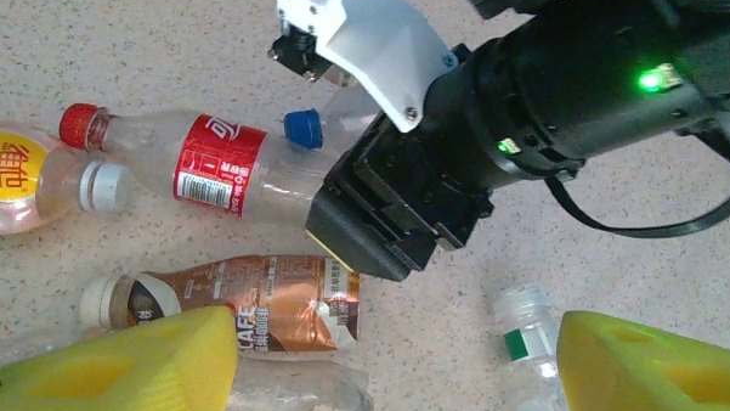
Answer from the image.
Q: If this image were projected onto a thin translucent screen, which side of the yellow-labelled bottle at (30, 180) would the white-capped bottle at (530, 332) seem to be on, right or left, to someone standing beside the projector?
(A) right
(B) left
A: (A) right
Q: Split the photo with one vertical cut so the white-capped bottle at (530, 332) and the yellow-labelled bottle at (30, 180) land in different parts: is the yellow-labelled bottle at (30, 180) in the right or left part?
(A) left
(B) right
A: (A) left
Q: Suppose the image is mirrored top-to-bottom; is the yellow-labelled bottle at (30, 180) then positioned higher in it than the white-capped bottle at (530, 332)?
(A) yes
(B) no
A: (B) no
